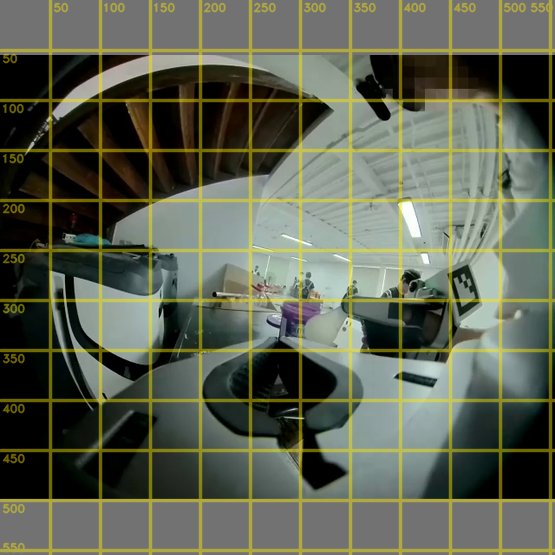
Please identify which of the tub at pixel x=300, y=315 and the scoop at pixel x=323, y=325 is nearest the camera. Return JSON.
{"result": "scoop"}
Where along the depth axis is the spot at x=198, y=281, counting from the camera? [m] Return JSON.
{"result_m": 1.5}
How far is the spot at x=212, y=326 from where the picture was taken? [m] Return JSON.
{"result_m": 0.5}
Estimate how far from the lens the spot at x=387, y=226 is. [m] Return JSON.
{"result_m": 2.3}
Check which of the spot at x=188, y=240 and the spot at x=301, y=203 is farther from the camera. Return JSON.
{"result": "spot at x=301, y=203"}
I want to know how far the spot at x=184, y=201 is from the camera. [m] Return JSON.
{"result_m": 1.2}
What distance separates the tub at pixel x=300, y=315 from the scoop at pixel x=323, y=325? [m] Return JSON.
{"result_m": 0.3}
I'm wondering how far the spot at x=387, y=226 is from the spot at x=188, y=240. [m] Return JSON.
{"result_m": 3.7}
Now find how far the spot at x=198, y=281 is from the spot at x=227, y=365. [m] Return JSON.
{"result_m": 1.7}
